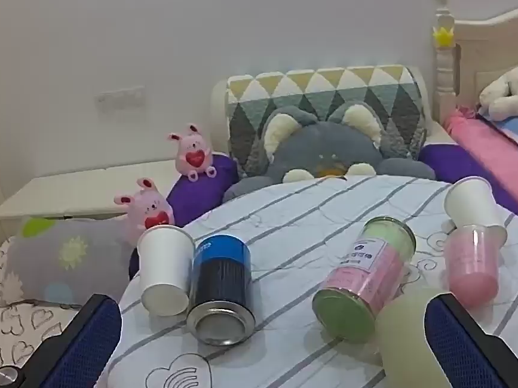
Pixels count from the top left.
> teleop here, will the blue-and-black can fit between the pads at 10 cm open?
Yes.
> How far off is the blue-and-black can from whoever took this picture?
Approximately 32.1 cm.
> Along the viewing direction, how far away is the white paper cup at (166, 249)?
Looks like 40.2 cm.
